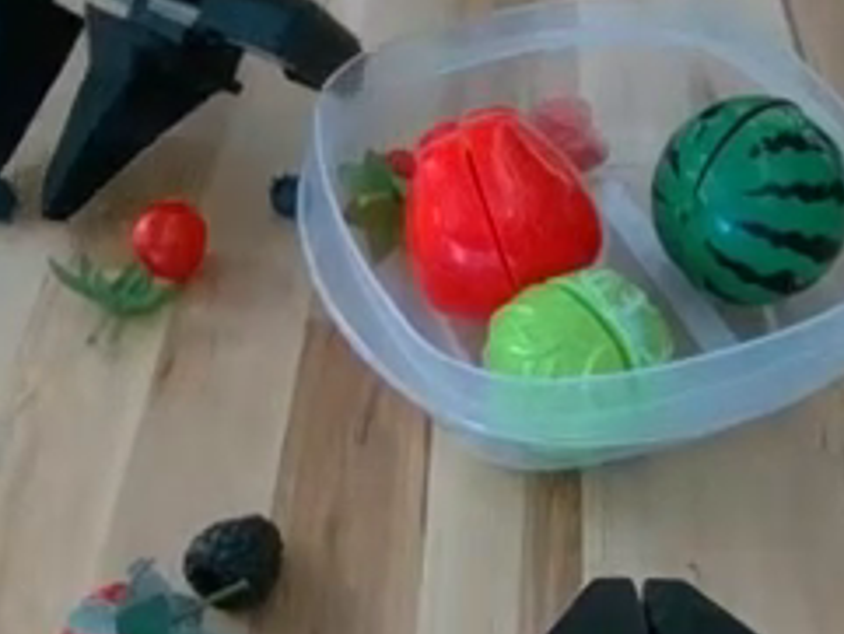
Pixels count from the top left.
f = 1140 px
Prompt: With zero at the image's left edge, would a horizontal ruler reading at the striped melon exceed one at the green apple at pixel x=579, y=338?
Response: yes

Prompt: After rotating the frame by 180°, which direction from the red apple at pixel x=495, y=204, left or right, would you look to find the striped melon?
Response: left

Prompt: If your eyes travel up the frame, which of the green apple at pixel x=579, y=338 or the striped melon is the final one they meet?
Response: the striped melon

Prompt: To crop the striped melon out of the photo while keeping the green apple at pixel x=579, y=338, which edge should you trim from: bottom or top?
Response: top

